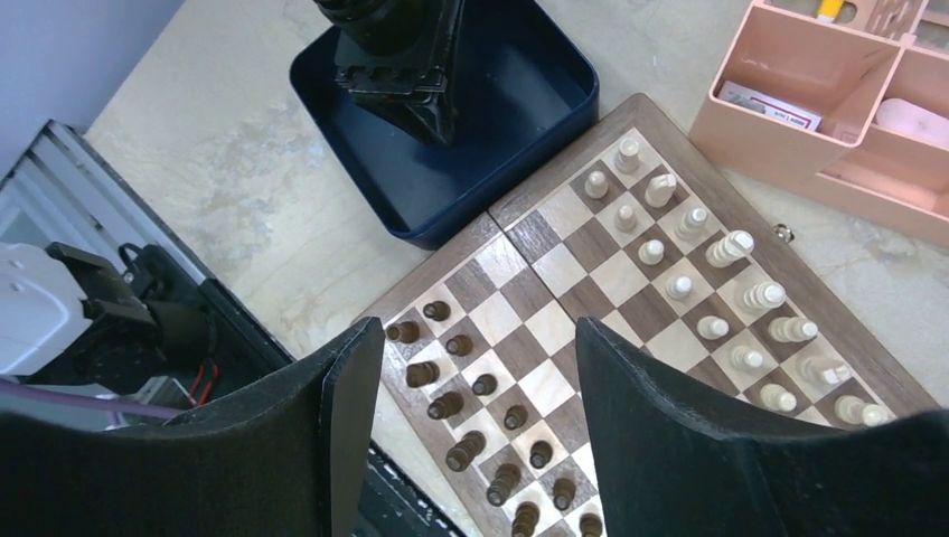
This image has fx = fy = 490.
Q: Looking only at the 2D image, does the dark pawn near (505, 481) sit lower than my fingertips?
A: Yes.
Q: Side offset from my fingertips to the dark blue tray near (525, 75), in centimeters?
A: The left/right gap between the gripper fingers and the dark blue tray near (525, 75) measures 3.6 cm right.
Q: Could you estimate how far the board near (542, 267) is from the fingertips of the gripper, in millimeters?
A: From the end effector fingertips to the board near (542, 267) it is 209 mm.
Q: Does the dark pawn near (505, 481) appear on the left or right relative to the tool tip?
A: With the gripper as reference, the dark pawn near (505, 481) sits to the right.
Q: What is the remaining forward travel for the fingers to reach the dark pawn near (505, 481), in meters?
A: The axial distance from the jaws to the dark pawn near (505, 481) is 0.017 m.
